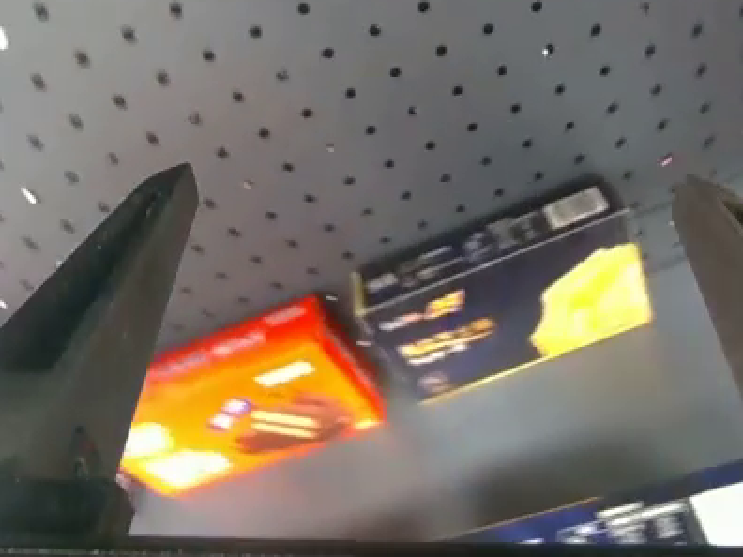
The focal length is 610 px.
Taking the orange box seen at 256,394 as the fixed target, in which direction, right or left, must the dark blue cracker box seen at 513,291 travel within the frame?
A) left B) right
A
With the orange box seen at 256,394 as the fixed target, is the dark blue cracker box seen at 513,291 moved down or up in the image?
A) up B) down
B
